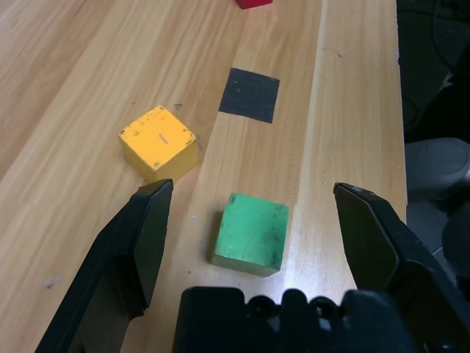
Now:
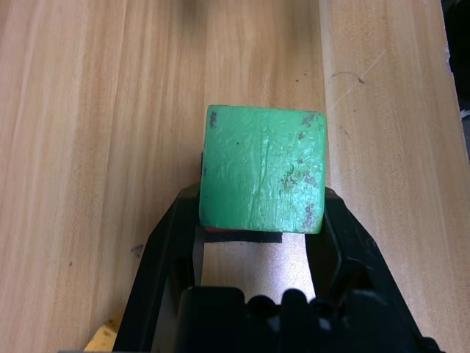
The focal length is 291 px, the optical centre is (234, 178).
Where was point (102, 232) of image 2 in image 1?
[158, 93]
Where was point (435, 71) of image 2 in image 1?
[388, 61]
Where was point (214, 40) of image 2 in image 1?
[252, 16]
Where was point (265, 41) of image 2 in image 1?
[283, 24]
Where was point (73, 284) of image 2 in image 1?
[133, 115]
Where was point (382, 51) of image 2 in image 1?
[356, 44]
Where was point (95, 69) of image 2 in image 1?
[175, 14]
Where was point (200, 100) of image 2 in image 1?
[236, 43]
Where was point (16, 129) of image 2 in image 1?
[119, 32]
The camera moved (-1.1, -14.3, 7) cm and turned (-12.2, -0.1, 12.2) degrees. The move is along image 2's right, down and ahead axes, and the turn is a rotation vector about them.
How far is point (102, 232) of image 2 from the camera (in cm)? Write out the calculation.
Same point in image 1: (158, 93)
Lens distortion: small
Corrected for the turn = (158, 93) rotated by (12.2, 0.1, -12.2) degrees = (128, 41)
Disparity in y = 41 - 232 = -191 px
Pixels from centre = 41 - 178 = -137 px
Depth = (focal length × move down - pixels from centre × move ahead) / disparity = (291 × (-14.3) - (-137) × 7) / (-191) = (-4161.3 - (-959)) / (-191) = -3202.3 / (-191) = 16.8 cm
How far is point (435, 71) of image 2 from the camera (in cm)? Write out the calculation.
Same point in image 1: (388, 61)
Lens distortion: small
Corrected for the turn = (388, 61) rotated by (12.2, 0.1, -12.2) degrees = (370, -55)
Disparity in y = -55 - 71 = -126 px
Pixels from centre = -55 - 178 = -233 px
Depth = (focal length × move down - pixels from centre × move ahead) / disparity = (291 × (-14.3) - (-233) × 7) / (-126) = (-4161.3 - (-1631)) / (-126) = -2530.3 / (-126) = 20.1 cm
